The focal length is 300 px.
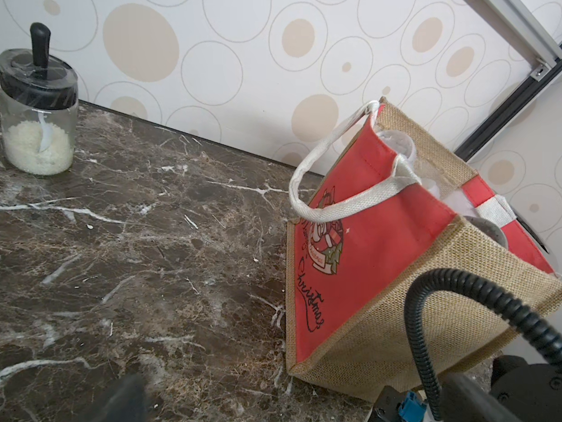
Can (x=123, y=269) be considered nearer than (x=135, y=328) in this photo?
No

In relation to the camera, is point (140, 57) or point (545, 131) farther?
point (545, 131)

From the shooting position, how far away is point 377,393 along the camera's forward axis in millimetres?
349

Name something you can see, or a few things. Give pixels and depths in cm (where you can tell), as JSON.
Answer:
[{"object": "bag", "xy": [449, 306], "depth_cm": 27.1}, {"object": "glass shaker", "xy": [37, 122]}]

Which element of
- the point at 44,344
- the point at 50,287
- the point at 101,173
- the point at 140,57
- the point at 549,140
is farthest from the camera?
the point at 549,140

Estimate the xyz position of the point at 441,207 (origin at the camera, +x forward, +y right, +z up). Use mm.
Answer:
(237, 128, 2)

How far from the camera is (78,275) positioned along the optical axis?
0.313m

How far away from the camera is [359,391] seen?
352 mm

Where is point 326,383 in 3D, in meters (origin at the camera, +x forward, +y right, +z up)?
(0.346, 0.053, -0.188)

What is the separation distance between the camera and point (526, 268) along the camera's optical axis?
0.833 feet

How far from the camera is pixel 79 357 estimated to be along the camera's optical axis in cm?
26.9

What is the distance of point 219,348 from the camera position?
334 millimetres

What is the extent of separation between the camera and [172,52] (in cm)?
50.1

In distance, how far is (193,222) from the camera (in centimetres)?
43.1

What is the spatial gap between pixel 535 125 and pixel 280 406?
2.593ft

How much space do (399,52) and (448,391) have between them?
0.626 m

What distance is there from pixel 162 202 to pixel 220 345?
200 millimetres

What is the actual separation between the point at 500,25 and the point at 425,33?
0.158 m
